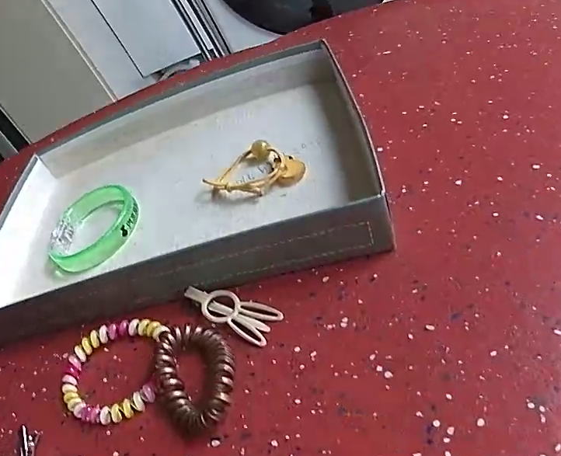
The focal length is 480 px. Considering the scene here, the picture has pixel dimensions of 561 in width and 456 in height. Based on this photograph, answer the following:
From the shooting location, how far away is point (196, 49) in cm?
132.7

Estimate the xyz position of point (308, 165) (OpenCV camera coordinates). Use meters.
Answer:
(0.019, -0.041, 0.311)

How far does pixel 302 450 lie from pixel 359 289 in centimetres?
8.5

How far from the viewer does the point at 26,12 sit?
879mm

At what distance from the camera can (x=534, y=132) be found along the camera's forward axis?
0.277 m

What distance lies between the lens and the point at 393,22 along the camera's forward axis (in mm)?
450

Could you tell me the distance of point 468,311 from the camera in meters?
0.205

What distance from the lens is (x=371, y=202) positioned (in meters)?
0.221

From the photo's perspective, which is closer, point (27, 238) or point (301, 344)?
point (301, 344)

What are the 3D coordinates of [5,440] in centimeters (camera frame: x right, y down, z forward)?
(-16.3, 12.2, 22.9)

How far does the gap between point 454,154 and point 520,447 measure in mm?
179

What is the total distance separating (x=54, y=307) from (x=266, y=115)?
0.218m

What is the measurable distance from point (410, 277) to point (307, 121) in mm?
165

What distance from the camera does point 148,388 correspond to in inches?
8.56

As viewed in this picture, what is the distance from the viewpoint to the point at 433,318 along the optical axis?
20.8 centimetres

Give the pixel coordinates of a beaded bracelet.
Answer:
(106, 370)

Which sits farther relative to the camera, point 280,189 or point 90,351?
point 280,189

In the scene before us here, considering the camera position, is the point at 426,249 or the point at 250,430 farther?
the point at 426,249
